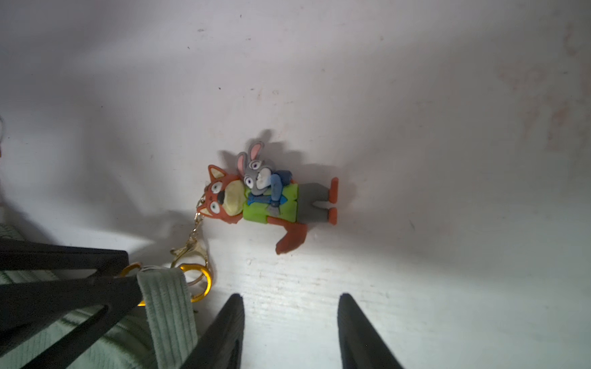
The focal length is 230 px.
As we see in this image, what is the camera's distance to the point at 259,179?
0.117m

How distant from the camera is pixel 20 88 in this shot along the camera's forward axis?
0.565ft

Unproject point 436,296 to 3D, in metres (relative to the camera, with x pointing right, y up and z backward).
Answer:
(0.071, -0.053, -0.118)

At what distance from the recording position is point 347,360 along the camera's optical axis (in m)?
0.085

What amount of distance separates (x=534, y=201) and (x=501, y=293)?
42 mm

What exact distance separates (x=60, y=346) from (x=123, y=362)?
0.062m

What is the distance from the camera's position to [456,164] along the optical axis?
110mm

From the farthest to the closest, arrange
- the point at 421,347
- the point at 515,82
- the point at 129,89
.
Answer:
the point at 129,89
the point at 421,347
the point at 515,82

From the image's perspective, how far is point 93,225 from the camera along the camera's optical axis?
0.166 metres

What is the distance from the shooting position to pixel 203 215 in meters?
0.142

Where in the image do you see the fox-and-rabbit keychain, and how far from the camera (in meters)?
(263, 196), 0.117 meters

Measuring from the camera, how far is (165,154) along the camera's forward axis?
0.476ft

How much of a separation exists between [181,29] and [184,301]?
5.88 inches

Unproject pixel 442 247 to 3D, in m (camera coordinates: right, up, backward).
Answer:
(0.072, -0.029, -0.115)

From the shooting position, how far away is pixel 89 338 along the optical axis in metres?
0.099

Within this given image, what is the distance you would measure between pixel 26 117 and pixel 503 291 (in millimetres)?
334

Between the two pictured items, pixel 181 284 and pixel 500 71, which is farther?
pixel 181 284

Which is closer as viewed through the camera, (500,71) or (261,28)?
(500,71)
